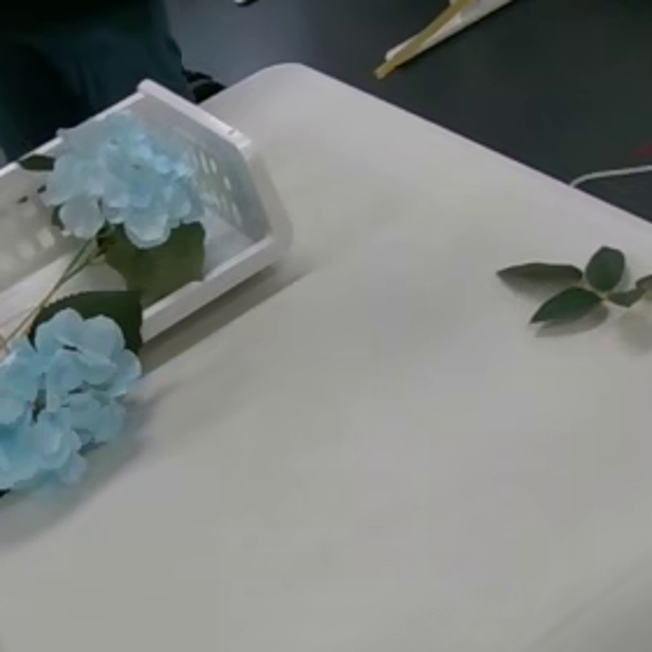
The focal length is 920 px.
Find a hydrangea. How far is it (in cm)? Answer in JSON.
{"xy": [110, 168], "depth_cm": 77.7}
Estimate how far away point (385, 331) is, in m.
0.758
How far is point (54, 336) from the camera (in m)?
0.713
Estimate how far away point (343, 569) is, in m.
0.604
